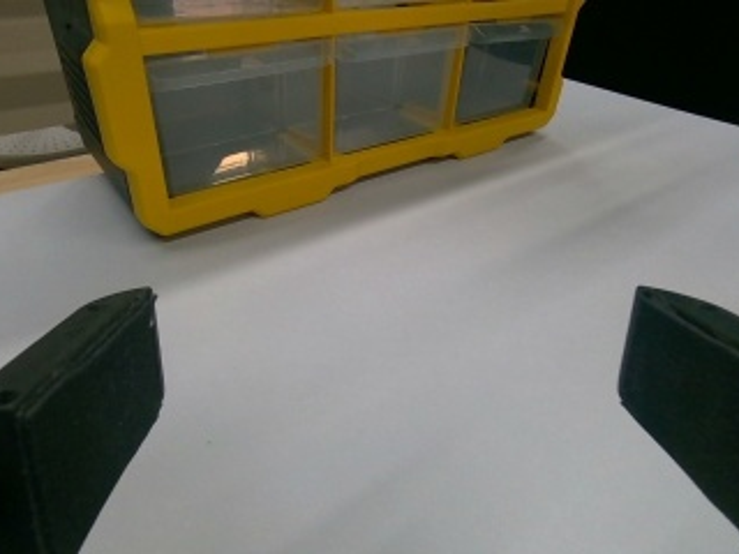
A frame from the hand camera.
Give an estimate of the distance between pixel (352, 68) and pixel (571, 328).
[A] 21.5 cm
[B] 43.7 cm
A
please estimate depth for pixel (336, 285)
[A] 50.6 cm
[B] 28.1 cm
B
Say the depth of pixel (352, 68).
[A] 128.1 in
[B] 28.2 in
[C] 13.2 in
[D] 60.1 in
C
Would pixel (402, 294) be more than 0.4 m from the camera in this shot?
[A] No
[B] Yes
A
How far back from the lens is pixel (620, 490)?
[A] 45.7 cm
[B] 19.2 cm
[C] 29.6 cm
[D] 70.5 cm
B
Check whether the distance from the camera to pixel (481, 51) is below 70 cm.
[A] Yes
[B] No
A
